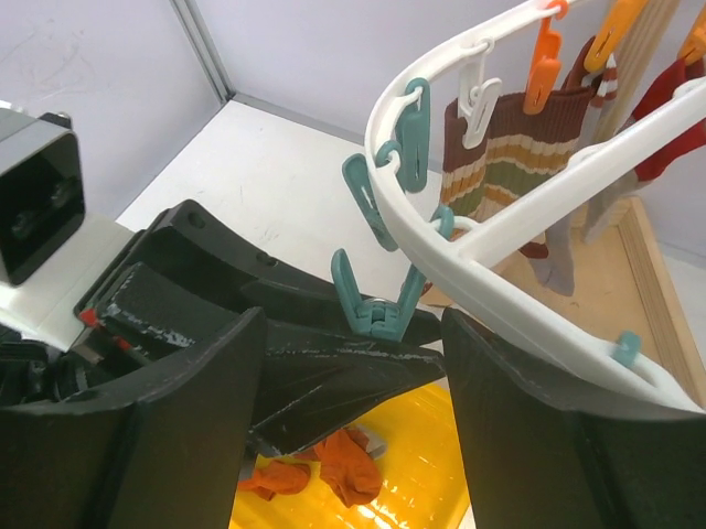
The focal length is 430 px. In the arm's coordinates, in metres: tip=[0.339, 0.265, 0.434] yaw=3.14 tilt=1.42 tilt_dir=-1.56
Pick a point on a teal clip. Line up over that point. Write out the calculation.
Teal clip: at (378, 319)
Where the gripper would land: (362, 356)
Gap right in the picture ≈ 0.008 m
Gap up in the picture ≈ 0.012 m
Picture right, in the arm's axes = (cos(yaw), sin(yaw)) = (cos(3.14), sin(3.14)) = (-1.000, 0.002)
Picture up, in the arm's axes = (-sin(yaw), cos(yaw)) = (-0.002, -1.000)
Move = gap right × picture right + gap up × picture up = 0.008 × (-1.000, 0.002) + 0.012 × (-0.002, -1.000) = (-0.008, -0.012) m
Target = tip + move = (0.339, 0.265) + (-0.008, -0.012) = (0.331, 0.253) m
Length of the move = √((-0.008)² + (-0.012)²) = 0.014 m
Lined up before the move (within 0.02 m)? 0.014 < 0.02, so yes
